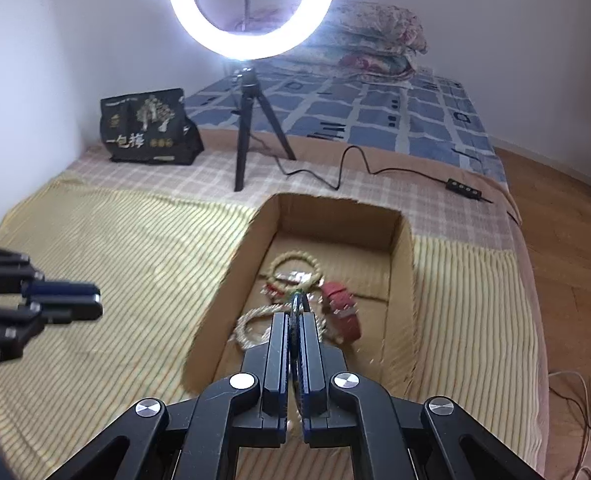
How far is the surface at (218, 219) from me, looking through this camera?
435 mm.
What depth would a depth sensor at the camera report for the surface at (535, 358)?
254 mm.
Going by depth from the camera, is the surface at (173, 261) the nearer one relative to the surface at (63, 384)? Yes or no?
No.
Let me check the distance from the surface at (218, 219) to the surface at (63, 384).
313 mm.
